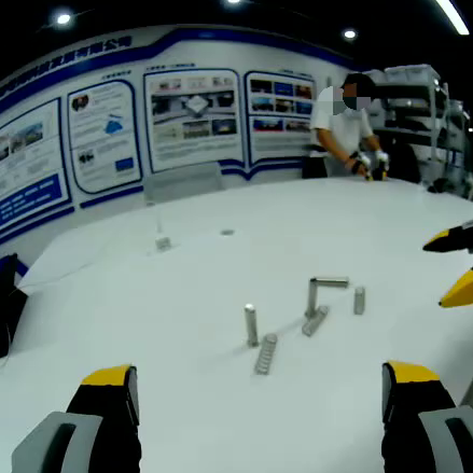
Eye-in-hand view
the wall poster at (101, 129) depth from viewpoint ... 1472 millimetres.
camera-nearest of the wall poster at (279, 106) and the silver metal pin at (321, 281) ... The silver metal pin.
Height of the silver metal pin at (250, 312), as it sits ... 58 millimetres.
